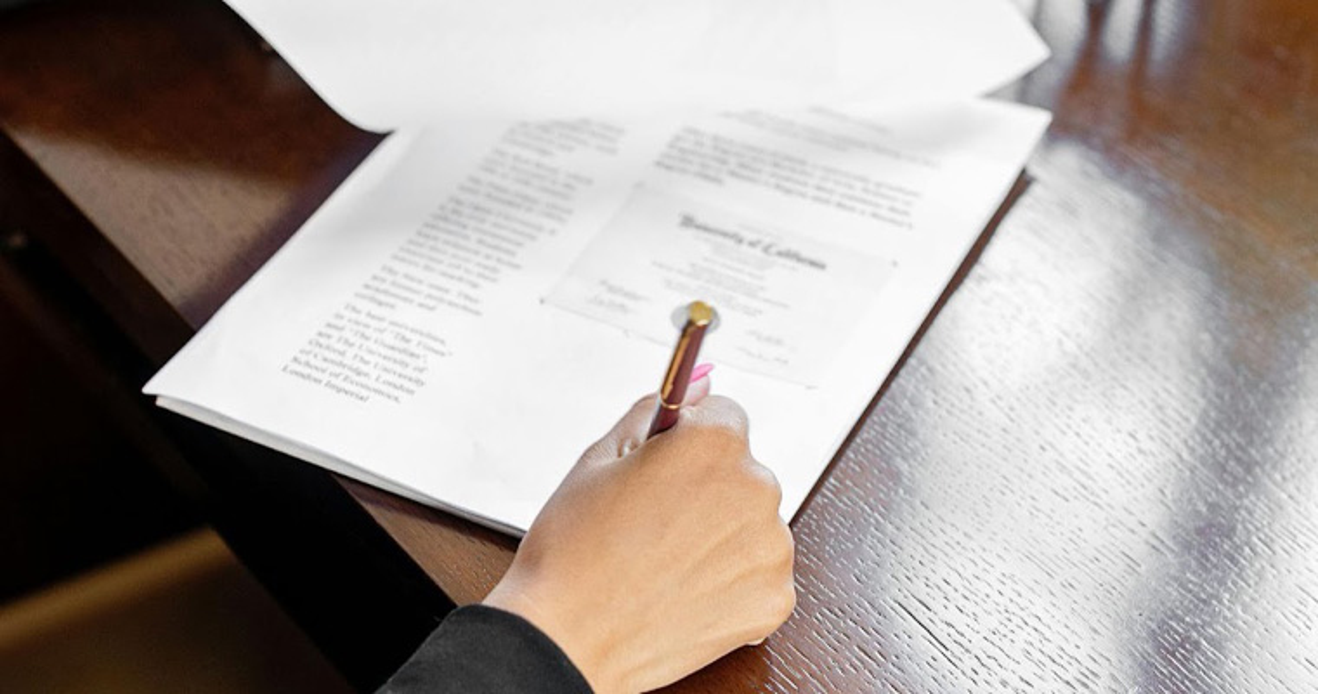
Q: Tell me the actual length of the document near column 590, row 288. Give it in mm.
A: 302 mm.
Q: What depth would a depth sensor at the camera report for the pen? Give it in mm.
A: 556 mm.
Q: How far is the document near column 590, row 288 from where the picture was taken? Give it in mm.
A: 673 mm.
